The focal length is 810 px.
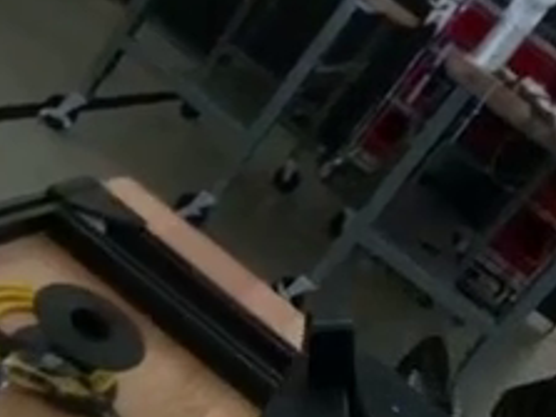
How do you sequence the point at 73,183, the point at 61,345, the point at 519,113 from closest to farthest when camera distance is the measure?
the point at 61,345, the point at 73,183, the point at 519,113

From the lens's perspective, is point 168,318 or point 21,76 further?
point 21,76

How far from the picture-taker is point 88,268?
0.55m

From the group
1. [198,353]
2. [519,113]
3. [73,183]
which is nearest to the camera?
[198,353]

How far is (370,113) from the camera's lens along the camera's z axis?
3.55m

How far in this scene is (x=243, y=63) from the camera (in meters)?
3.77

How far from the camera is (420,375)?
26.98 inches

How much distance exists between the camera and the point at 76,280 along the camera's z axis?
52.7cm

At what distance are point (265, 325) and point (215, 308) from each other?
42 millimetres

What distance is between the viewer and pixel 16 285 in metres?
0.48

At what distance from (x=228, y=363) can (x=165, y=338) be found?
4.5 centimetres

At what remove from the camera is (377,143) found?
3.69 metres

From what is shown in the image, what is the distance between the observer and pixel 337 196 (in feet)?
12.23

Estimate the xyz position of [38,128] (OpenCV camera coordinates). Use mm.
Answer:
(-786, -259, 2665)

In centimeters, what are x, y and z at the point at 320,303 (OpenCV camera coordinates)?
(14.5, 32.8, 277.4)

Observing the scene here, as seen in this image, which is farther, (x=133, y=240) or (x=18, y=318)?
(x=133, y=240)

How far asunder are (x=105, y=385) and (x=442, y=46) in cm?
222.8

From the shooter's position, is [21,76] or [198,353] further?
[21,76]

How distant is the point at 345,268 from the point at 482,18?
1.09 metres

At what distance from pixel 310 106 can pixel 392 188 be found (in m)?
1.23

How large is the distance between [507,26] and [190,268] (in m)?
2.05

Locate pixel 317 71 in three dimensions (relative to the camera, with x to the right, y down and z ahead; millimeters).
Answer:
(138, -476, 2855)

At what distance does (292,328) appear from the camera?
0.65m
